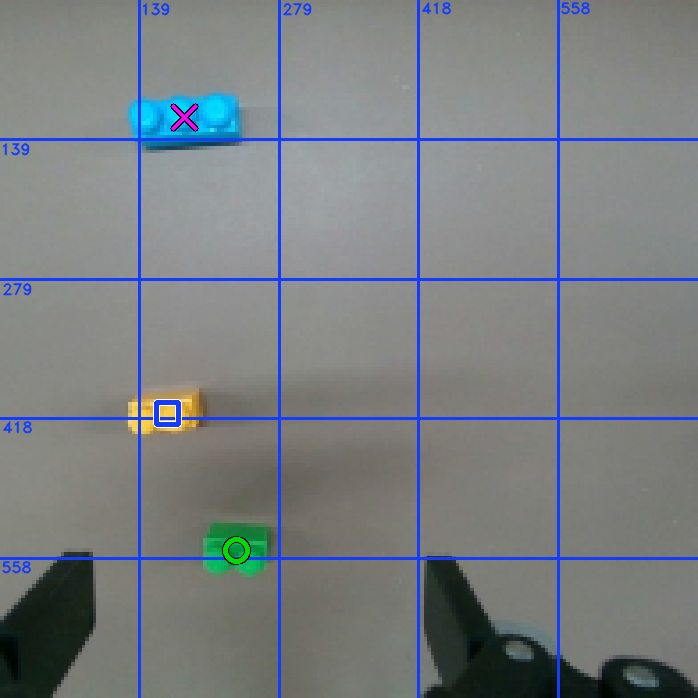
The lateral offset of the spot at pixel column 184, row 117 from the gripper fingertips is nine centimetres to the left.
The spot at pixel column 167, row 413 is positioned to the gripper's left.
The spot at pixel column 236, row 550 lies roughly forty-three centimetres from the fingertips.
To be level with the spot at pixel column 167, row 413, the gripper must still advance thirty-seven centimetres.
